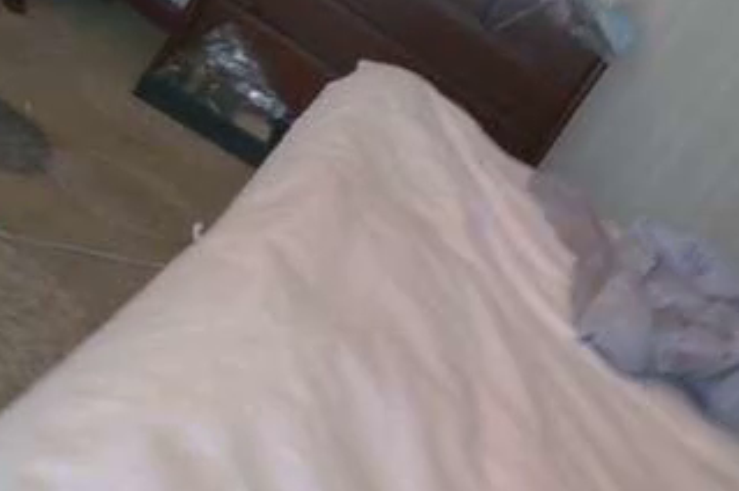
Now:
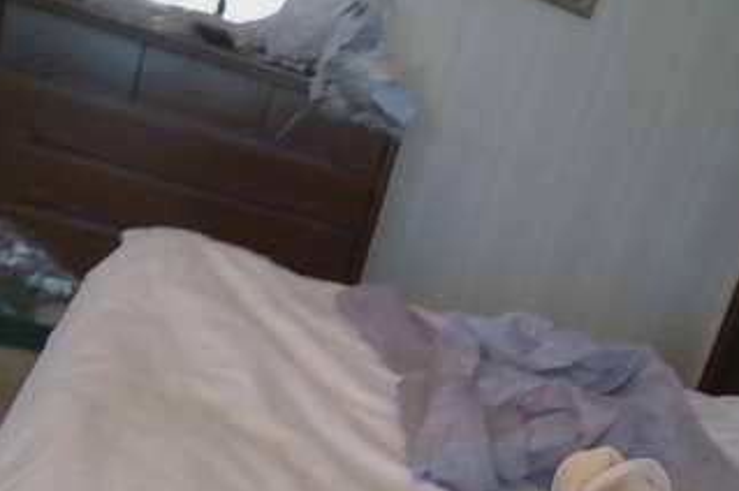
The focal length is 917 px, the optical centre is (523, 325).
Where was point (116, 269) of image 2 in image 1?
[353, 87]
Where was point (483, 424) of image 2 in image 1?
[648, 314]
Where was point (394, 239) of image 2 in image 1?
[566, 158]
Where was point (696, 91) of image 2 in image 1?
out of view
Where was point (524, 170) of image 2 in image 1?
[711, 132]
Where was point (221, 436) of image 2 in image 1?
[432, 244]
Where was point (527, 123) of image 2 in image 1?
[729, 88]
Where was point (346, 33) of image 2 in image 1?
out of view
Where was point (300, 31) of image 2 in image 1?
out of view
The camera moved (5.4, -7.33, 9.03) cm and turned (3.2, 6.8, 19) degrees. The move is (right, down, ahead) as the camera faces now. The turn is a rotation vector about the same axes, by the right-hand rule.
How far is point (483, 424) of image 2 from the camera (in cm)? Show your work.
Same point in image 1: (648, 314)
Lens distortion: small
Corrected for the turn = (648, 314) rotated by (-3.2, -6.8, -19) degrees = (538, 342)
Disparity in y = 342 - 424 = -82 px
Pixels from centre = 342 - 325 = 17 px
Depth = (focal length * move down - pixels from centre * move ahead) / disparity = (917 * (-7.33) - 17 * 9.03) / (-82) = (-6721.61 - 153.51) / (-82) = -6875.12 / (-82) = 83.8 cm
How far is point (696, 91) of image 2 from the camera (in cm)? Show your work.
Same point in image 1: out of view, so can't triangulate
Estimated depth ≈ 348.5 cm
